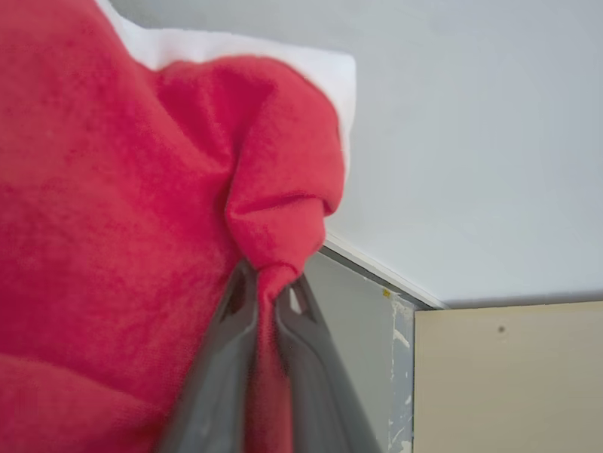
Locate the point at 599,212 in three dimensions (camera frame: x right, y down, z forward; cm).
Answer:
(37.9, -1.7, 48.3)

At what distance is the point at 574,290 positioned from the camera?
0.685m

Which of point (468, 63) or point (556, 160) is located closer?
point (468, 63)

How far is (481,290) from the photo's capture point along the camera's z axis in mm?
728

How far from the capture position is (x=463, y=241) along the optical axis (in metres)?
0.586

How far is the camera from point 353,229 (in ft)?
1.972

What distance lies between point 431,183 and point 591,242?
0.878ft

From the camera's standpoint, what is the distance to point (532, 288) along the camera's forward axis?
0.701 meters

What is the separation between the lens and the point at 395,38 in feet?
1.082

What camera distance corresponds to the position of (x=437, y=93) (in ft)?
1.220

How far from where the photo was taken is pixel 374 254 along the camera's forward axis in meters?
0.663

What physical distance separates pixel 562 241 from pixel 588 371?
240 mm

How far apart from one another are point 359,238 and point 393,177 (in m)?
0.164

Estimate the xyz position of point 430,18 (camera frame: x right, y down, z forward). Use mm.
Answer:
(103, -166, 312)

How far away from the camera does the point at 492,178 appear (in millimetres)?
459

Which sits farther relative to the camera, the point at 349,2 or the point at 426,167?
the point at 426,167

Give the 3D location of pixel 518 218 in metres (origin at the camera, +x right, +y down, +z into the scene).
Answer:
(0.296, -0.010, 0.518)

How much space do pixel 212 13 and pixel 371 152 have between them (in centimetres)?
22.4

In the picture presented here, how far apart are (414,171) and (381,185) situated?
1.90 inches

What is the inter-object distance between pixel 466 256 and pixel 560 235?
132mm
